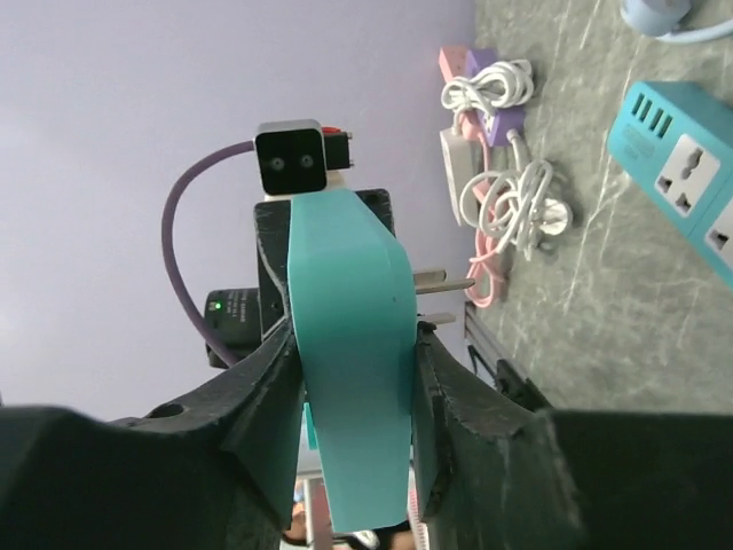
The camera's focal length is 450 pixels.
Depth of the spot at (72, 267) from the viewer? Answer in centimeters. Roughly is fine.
76cm
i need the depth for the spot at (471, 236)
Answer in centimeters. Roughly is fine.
80cm
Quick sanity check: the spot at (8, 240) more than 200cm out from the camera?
no
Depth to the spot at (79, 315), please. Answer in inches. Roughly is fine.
31in
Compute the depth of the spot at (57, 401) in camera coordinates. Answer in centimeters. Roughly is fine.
81cm
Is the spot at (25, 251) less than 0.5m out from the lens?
no
